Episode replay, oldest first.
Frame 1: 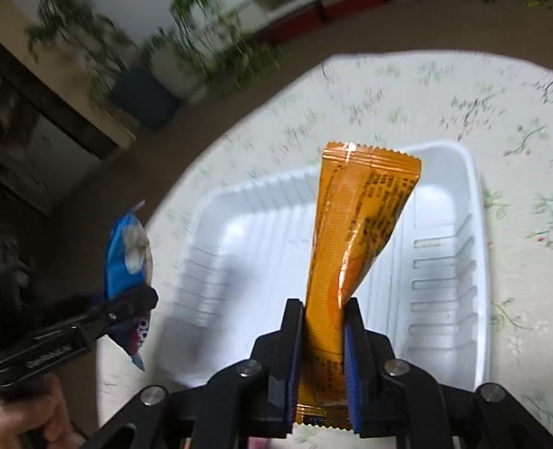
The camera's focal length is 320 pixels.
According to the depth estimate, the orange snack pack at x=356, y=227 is 10.7 cm from the camera.
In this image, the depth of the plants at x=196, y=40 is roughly 170.4 cm.
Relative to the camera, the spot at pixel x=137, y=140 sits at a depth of 255.8 cm.
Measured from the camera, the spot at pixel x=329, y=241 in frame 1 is 11.1 cm away.
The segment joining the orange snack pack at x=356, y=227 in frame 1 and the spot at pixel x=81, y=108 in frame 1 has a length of 296.4 cm.
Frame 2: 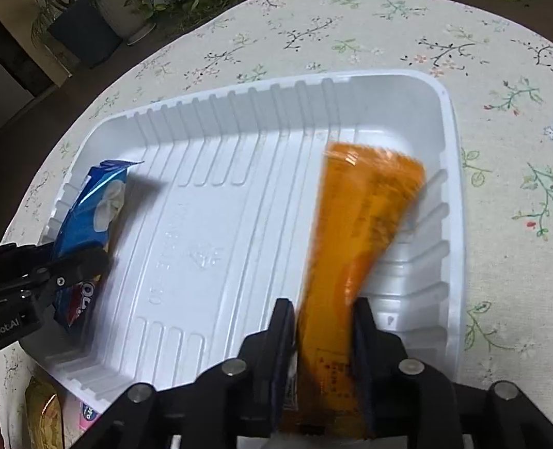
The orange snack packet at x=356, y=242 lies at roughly 10.4 cm from the camera.
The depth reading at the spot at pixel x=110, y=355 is 16.9 cm.
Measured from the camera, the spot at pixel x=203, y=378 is 7.3 cm away.
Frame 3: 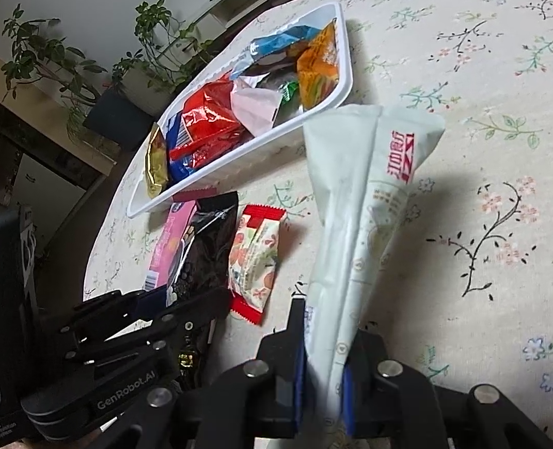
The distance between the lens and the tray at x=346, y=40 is 21.4 cm.
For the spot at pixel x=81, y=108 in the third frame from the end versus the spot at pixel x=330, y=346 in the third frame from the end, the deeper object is the spot at pixel x=81, y=108 in the third frame from the end.
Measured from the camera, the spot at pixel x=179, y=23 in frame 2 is 153.6 cm away.
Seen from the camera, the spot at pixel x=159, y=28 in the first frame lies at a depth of 174.8 cm.
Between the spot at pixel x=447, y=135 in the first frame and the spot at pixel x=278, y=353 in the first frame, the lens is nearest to the spot at pixel x=278, y=353 in the first frame.
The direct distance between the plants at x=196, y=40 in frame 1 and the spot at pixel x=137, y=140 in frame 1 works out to 118.2 cm.
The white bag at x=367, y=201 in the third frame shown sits 9.5 cm from the camera.
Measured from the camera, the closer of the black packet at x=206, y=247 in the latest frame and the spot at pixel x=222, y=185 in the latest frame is the black packet at x=206, y=247 in the latest frame.
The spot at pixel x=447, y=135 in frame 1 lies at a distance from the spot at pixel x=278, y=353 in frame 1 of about 24.2 cm.
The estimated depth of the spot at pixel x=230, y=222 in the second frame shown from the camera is 17.4 cm.
